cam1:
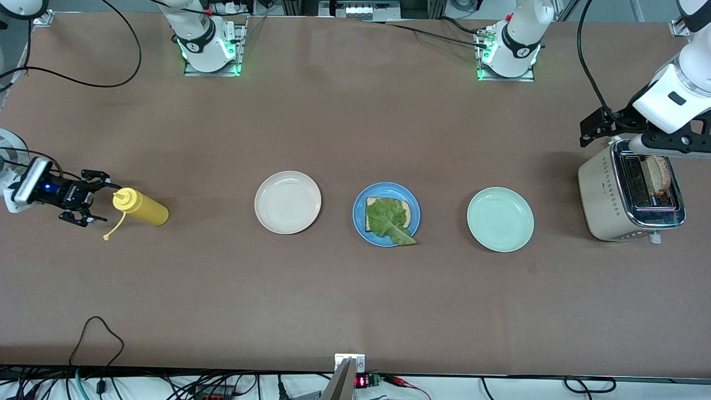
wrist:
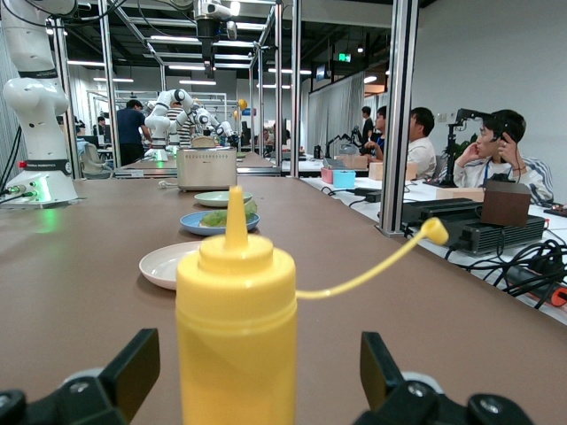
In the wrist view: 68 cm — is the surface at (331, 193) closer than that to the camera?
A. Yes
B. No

B. No

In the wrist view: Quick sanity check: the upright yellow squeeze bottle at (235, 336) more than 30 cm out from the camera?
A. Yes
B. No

B. No

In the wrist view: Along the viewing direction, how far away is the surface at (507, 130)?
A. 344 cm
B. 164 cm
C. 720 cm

B. 164 cm

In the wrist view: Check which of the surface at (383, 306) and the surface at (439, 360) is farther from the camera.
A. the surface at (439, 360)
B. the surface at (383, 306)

B. the surface at (383, 306)

